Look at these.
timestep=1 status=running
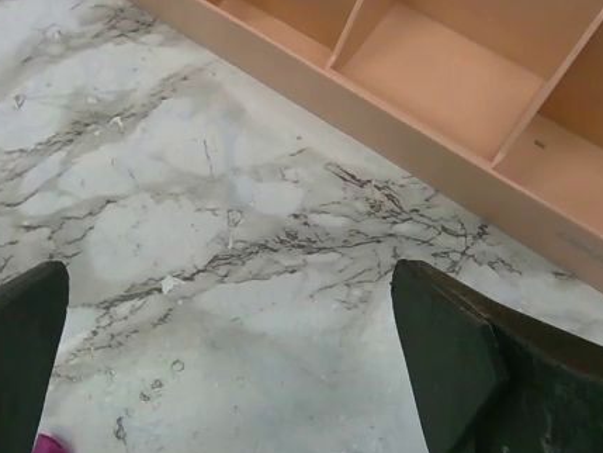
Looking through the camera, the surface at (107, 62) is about 0.29 m away.
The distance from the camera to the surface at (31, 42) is 0.29 m.
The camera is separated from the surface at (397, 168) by 0.27 m.
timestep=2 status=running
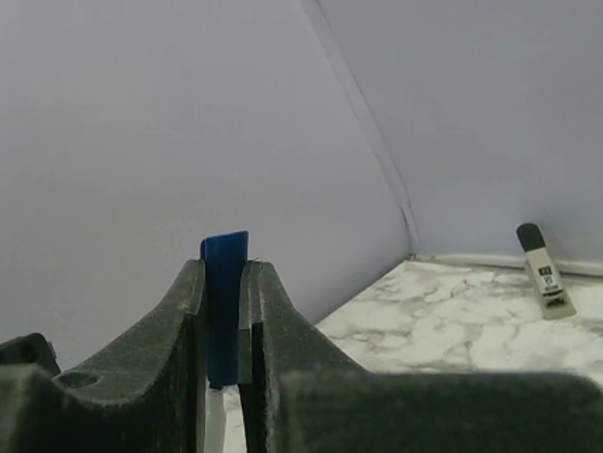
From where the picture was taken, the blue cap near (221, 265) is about 0.14 m away.
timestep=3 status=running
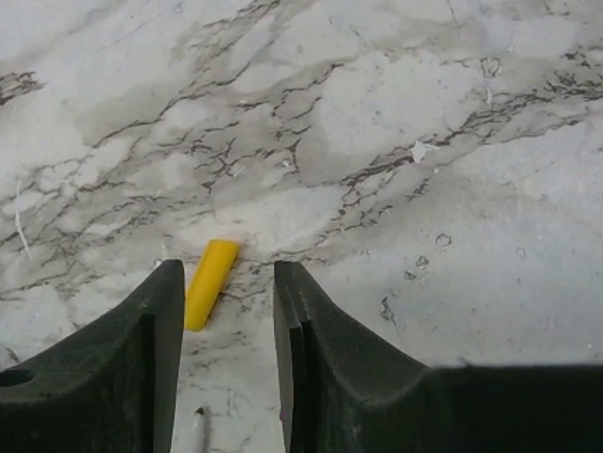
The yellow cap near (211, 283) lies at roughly 0.23 m from the camera.
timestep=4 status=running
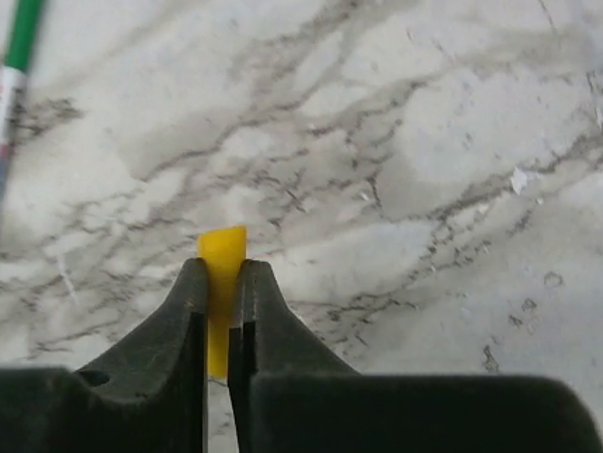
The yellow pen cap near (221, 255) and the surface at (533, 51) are 0.14 m apart.
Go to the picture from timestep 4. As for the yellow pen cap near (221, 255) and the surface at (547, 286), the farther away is the surface at (547, 286).
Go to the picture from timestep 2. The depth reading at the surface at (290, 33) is 0.84 m.
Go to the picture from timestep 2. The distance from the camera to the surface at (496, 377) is 0.04 m.
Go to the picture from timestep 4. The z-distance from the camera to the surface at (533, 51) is 0.21 m.
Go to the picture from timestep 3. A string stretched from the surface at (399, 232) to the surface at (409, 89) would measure 0.06 m.
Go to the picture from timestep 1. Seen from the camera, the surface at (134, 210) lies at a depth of 0.26 m.
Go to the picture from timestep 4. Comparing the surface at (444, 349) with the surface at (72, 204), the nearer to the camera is the surface at (444, 349).
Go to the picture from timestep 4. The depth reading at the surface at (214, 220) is 0.23 m.
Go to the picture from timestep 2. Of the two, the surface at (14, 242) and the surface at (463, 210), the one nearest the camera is the surface at (14, 242).
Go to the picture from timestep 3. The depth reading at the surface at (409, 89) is 0.23 m.
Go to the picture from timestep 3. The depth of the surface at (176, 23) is 0.25 m.
